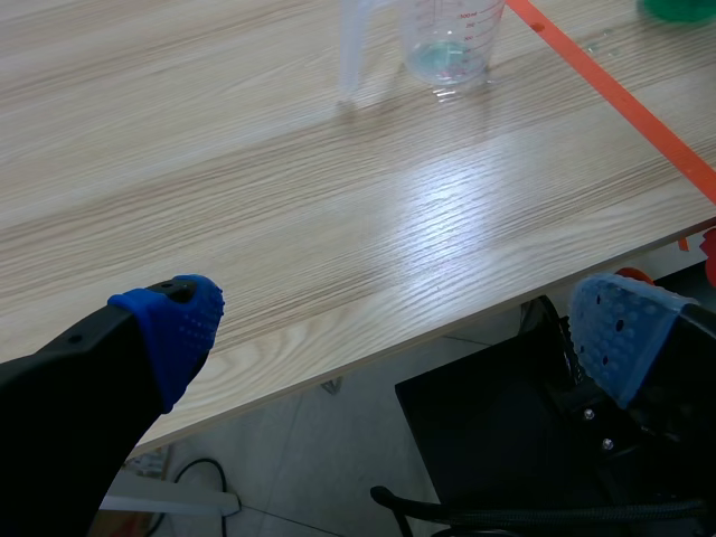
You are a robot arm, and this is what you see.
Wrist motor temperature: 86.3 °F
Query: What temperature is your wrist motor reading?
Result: 86.3 °F
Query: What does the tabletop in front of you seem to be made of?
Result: Light wood or wood laminate
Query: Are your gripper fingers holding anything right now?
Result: No, they're empty.
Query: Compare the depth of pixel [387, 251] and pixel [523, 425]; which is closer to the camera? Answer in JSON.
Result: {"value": "pixel [387, 251]"}
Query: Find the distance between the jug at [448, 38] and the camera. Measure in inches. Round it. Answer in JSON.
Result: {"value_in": 13}
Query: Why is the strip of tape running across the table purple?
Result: It isn't purple; it's orange-red.
